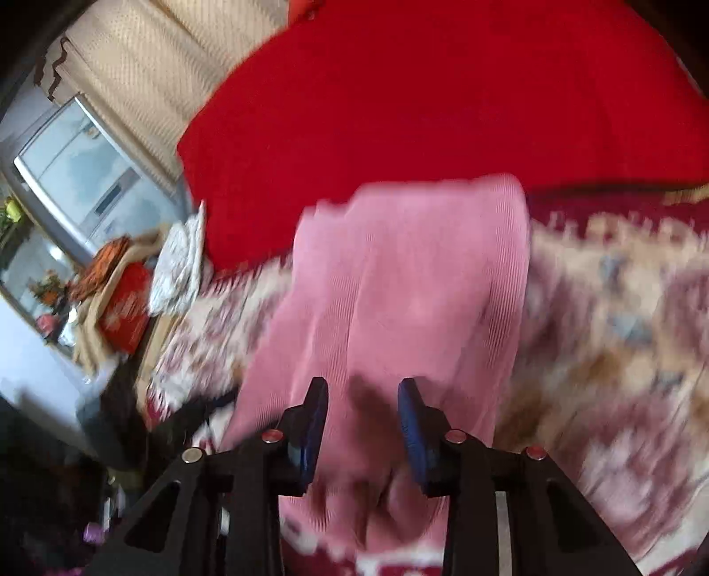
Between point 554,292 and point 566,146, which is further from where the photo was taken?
point 566,146

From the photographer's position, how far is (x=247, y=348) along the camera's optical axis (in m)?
0.369

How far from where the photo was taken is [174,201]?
1.060 metres

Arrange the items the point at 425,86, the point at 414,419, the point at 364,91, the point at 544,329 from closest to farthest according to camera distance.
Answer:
the point at 414,419, the point at 544,329, the point at 425,86, the point at 364,91

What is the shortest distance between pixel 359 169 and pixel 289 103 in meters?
0.232

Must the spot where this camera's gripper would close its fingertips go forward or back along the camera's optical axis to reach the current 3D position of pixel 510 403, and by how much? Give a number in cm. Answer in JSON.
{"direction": "forward", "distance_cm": 3.2}

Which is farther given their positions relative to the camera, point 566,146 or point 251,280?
point 251,280

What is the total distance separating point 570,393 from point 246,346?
1.280ft

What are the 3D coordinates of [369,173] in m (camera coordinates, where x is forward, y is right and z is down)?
(0.406, 0.017, -0.228)

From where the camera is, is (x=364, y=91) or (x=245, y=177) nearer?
(x=364, y=91)

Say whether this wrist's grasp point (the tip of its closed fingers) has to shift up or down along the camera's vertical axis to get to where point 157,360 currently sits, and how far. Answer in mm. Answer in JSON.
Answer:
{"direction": "down", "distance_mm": 118}

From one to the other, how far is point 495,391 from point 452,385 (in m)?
0.026

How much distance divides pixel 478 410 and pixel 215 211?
0.808m

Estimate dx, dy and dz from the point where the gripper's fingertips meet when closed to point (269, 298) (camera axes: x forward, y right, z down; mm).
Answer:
(284, -143, -57)

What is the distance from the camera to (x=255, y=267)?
1.866 feet

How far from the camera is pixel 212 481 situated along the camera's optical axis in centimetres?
6.1

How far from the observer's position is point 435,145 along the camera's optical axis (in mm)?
330

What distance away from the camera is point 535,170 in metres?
0.262

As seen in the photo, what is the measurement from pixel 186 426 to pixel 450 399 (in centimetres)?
21.6

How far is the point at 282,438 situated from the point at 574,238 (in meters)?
0.295

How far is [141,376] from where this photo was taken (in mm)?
649

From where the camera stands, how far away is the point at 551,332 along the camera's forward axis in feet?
0.561

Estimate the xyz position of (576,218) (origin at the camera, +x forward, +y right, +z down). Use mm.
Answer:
(212, 236, -102)

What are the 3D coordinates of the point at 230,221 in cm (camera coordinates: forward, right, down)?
(64.3, -34.7, -24.4)

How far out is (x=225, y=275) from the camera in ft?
2.212

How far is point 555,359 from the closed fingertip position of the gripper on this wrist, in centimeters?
14.4

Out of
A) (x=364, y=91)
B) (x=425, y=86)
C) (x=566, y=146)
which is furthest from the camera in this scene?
(x=364, y=91)
